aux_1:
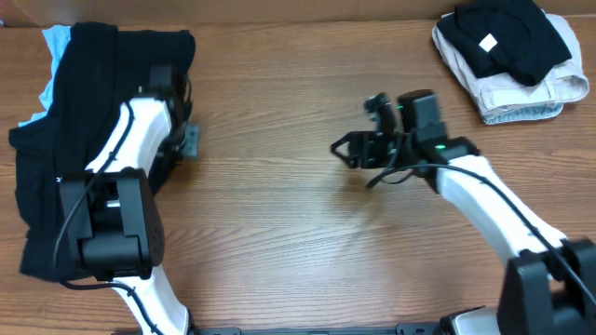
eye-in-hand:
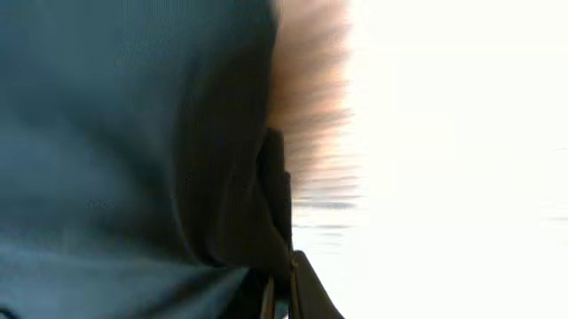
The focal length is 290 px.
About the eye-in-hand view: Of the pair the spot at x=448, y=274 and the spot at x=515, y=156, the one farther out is the spot at x=448, y=274.
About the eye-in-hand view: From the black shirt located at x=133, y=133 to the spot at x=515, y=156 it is 0.176 meters.
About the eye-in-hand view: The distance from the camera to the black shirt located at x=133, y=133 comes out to 0.145 meters.
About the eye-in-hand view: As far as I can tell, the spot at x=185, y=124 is 0.138 meters from the camera.
